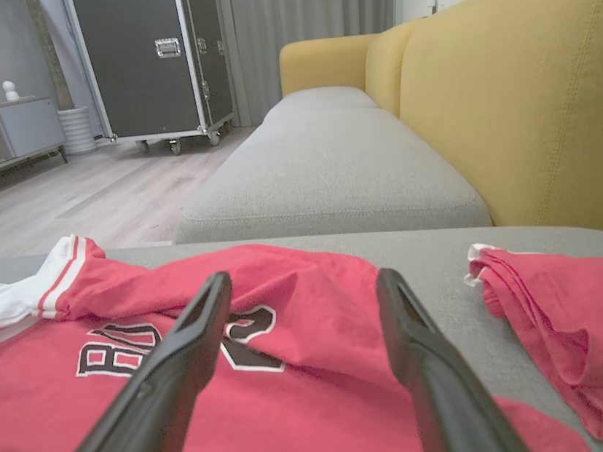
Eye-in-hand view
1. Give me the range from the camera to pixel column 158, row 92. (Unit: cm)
That's 248.0 centimetres.
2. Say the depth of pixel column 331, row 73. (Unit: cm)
Depth: 260.6 centimetres.
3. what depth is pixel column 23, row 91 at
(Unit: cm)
Depth: 281.5 centimetres.
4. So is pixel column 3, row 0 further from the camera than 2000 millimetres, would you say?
yes
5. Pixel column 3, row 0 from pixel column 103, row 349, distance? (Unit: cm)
It comes to 368.9 centimetres.
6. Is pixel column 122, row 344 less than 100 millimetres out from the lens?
no
